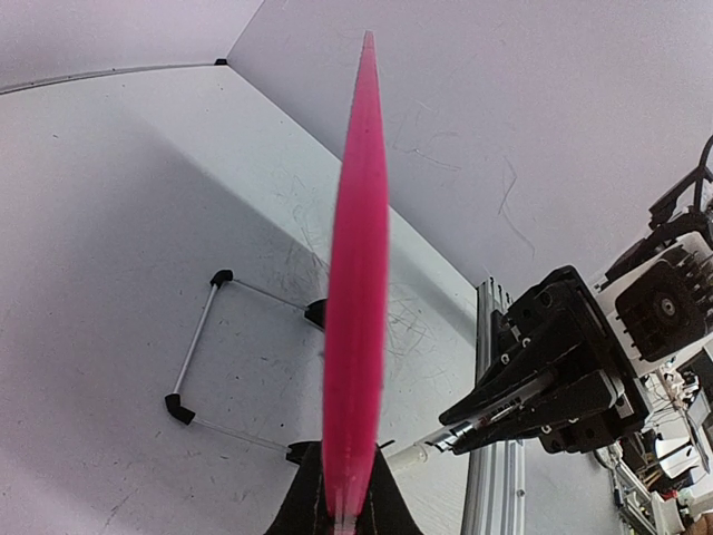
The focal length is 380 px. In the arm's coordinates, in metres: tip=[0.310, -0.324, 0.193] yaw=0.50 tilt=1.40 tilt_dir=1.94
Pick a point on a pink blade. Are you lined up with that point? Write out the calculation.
Pink blade: pixel (360, 242)
Going straight down, the gripper lands at: (174, 526)
Error right in the picture: about -0.039 m, ignoring height (the point only appears right of the landing spot because of the viewpoint)
Error up in the picture: about 0.000 m
Picture right, in the arm's axes = (cos(yaw), sin(yaw)) = (cos(0.50), sin(0.50)) = (0.878, 0.479)
Picture up, in the arm's axes = (-sin(yaw), cos(yaw)) = (-0.479, 0.878)
Move = error right * picture right + error up * picture up = -0.039 * (0.878, 0.479) + 0.000 * (-0.479, 0.878) = (-0.034, -0.019) m
Target = tip + move = (0.310, -0.324) + (-0.034, -0.019) = (0.276, -0.343) m
Length of the move = sqrt((-0.034)^2 + (-0.019)^2) = 0.039 m
Lined up (within 0.02 m)? 0.039 >= 0.02, so no
